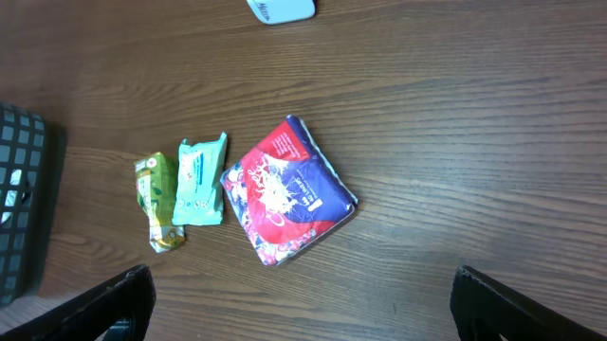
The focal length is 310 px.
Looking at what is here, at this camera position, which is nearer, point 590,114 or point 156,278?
point 590,114

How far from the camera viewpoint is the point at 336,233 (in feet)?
1.219

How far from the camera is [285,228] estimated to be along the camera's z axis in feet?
1.119

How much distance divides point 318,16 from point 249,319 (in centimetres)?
42.0

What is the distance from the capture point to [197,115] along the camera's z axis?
484 millimetres

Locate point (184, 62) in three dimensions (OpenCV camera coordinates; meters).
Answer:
(-0.195, -0.179, 0.515)

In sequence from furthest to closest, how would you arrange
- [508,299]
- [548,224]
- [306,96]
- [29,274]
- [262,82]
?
1. [29,274]
2. [262,82]
3. [306,96]
4. [548,224]
5. [508,299]

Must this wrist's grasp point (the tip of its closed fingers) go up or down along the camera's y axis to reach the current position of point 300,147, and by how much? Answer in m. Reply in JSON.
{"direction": "up", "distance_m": 0.059}

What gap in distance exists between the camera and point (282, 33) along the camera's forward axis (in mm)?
446

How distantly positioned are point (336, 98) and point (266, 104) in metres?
0.102

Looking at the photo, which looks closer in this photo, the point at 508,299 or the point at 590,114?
the point at 508,299

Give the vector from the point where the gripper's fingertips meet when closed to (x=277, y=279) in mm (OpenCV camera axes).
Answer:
(-29, 107, 297)

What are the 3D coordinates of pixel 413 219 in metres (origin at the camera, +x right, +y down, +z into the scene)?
(0.126, 0.056, 0.341)

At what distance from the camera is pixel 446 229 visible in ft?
1.073

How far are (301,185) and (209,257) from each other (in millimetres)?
197

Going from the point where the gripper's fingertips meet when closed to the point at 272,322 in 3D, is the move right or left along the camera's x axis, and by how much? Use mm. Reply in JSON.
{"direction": "left", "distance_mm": 35}

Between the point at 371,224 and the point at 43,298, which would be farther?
the point at 43,298

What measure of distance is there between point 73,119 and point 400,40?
2.052 ft

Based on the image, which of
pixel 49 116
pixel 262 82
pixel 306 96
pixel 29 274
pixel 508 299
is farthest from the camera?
pixel 49 116

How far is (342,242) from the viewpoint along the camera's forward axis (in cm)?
36.7

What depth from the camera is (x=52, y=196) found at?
0.583m

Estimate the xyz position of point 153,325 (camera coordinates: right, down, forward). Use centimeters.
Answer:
(-22.1, 23.5, 45.7)

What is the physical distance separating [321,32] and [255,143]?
7.02 inches

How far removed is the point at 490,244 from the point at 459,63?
0.657ft

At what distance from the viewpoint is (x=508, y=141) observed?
317 millimetres

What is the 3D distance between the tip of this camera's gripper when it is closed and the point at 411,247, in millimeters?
277

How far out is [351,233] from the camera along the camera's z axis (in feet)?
1.195
